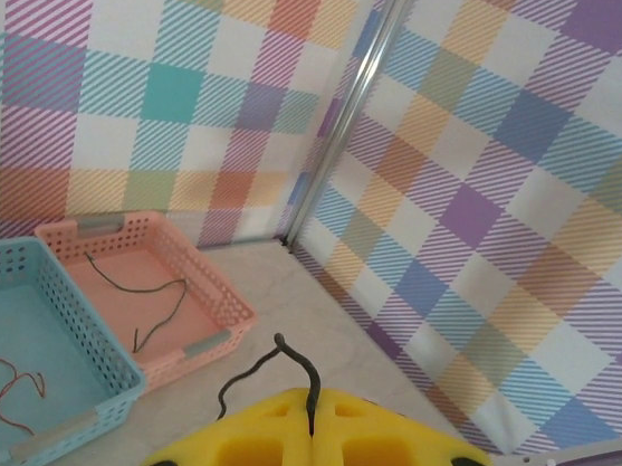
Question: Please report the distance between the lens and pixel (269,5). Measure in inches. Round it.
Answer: ~27 inches

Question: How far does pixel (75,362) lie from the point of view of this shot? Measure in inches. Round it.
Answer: ~22 inches

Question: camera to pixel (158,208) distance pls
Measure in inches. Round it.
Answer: ~31 inches

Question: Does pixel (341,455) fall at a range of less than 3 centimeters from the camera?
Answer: no

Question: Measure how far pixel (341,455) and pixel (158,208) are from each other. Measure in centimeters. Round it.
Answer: ~78 centimeters

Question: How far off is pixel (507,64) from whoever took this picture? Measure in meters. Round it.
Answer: ~0.72 meters

